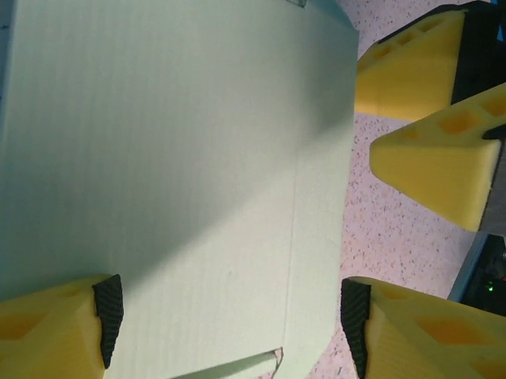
[INFO] gripper advance to level with the paper box at pixel (177, 135) (cm): 4
[INFO] wrist-cam vertical offset from the gripper axis to the paper box at pixel (177, 135) (cm; use signs: + is down): -3
[INFO] gripper lateral delta to the paper box at pixel (177, 135) (cm; count right as positive): -2
